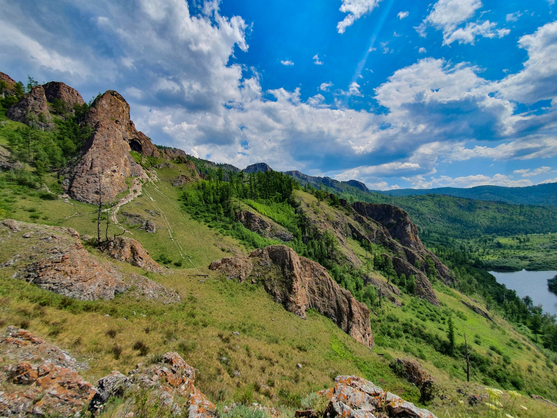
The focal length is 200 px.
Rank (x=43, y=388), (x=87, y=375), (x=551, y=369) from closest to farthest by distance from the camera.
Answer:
(x=43, y=388), (x=87, y=375), (x=551, y=369)

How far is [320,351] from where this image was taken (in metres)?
21.9

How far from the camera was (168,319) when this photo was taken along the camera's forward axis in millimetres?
16422

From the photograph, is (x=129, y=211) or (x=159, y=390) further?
(x=129, y=211)

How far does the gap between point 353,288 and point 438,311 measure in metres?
31.9

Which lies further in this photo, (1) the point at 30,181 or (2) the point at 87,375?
(1) the point at 30,181

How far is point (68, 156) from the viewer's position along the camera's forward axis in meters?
57.7

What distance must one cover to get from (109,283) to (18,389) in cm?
1372

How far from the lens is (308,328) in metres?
25.7

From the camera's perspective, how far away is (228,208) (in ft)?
243

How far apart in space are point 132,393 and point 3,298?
34.2 ft

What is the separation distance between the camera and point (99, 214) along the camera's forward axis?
2520 cm

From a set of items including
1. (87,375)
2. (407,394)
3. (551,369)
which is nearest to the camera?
(87,375)

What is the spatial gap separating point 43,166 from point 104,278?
179 feet

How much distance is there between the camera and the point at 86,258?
17438mm

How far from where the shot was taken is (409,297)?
65.8 meters

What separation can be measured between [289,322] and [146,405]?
837 inches

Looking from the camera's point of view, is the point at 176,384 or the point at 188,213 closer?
the point at 176,384

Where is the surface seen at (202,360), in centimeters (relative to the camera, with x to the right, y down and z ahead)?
(-492, 976, 1272)

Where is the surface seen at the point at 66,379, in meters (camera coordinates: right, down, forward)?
(-7.14, 5.77, 6.66)

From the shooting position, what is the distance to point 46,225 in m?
19.5

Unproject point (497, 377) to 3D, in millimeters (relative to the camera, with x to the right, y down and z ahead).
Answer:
(44029, 33866, 39594)

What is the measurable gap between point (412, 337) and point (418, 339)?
155cm
